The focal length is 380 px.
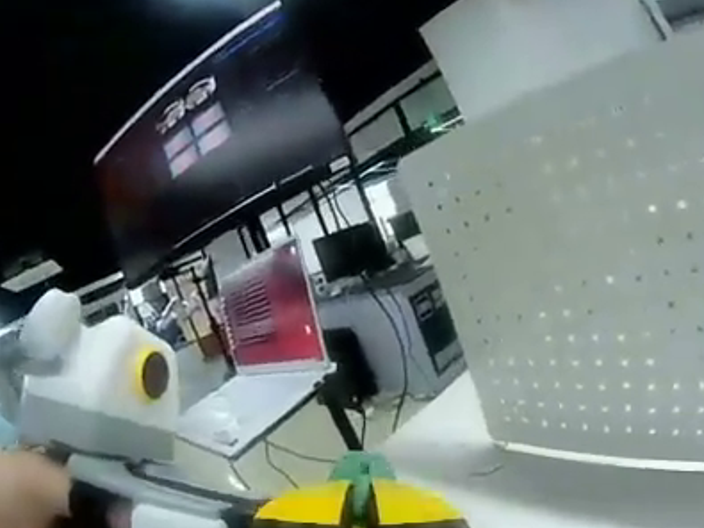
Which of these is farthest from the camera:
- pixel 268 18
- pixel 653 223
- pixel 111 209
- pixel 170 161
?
pixel 111 209

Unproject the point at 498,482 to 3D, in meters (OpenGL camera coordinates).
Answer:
(0.167, -0.243, -0.352)

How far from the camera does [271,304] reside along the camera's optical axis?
2.446ft

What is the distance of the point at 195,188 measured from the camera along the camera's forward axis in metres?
0.663

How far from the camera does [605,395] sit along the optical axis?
11.23 inches

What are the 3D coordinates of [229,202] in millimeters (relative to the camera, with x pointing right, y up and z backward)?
(-217, 112, -641)

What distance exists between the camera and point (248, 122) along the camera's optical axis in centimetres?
60.3

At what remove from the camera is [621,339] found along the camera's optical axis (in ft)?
0.864

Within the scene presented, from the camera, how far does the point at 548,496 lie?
0.964 feet

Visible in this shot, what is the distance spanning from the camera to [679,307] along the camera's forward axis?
213 mm

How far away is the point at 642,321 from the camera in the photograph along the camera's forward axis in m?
0.244

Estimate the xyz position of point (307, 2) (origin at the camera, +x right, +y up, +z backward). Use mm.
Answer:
(-311, 1854, -2181)

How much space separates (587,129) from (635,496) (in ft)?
1.089

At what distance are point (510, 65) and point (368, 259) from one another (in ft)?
6.269

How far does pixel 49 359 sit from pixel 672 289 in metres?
0.398

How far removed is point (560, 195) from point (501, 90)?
2.676m

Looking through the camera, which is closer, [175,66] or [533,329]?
[533,329]

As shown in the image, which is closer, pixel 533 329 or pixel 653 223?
pixel 653 223

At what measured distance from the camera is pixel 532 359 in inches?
13.65

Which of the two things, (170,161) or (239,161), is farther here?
(170,161)

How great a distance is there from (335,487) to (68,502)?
10.1 centimetres

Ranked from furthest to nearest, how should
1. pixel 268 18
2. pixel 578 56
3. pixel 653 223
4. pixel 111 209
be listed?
1. pixel 578 56
2. pixel 111 209
3. pixel 268 18
4. pixel 653 223

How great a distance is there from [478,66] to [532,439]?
9.346 feet
